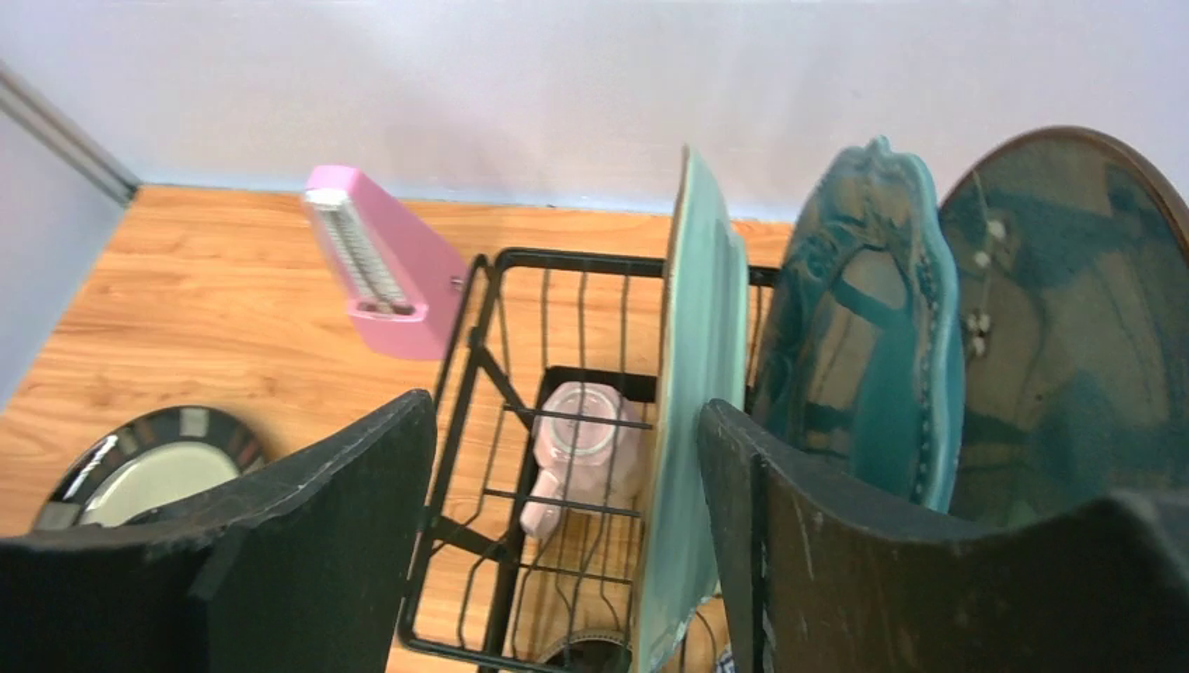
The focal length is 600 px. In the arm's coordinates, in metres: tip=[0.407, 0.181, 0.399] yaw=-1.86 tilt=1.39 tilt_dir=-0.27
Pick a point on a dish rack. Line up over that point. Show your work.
Dish rack: pixel (575, 599)
Going straight down, the gripper lands at: (636, 586)
Gap right in the image ≈ -0.048 m
Gap up in the image ≈ -0.010 m
Image right, in the arm's axes = (cos(yaw), sin(yaw)) = (cos(-1.86), sin(-1.86)) = (-0.285, -0.958)
Image up, in the arm's axes = (-sin(yaw), cos(yaw)) = (0.958, -0.285)
Move = gap right · image right + gap up · image up = -0.048 · (-0.285, -0.958) + (-0.010) · (0.958, -0.285) = (0.004, 0.049) m
Target = tip + move = (0.407, 0.181) + (0.004, 0.049) = (0.411, 0.230) m
Length of the move = √(0.004² + 0.049²) = 0.049 m
Already lined up (within 0.02 m)? 0.049 ≥ 0.02, so no
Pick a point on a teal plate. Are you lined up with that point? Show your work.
Teal plate: pixel (704, 311)
Going straight down, the gripper lands at: (636, 586)
Gap right in the image ≈ 0.037 m
Gap up in the image ≈ 0.024 m
Image right, in the arm's axes = (cos(yaw), sin(yaw)) = (cos(-1.86), sin(-1.86)) = (-0.285, -0.958)
Image up, in the arm's axes = (-sin(yaw), cos(yaw)) = (0.958, -0.285)
Move = gap right · image right + gap up · image up = 0.037 · (-0.285, -0.958) + 0.024 · (0.958, -0.285) = (0.012, -0.042) m
Target = tip + move = (0.407, 0.181) + (0.012, -0.042) = (0.419, 0.139) m
Length of the move = √(0.012² + (-0.042)²) = 0.044 m
Lined up (within 0.02 m)? 0.044 ≥ 0.02, so no
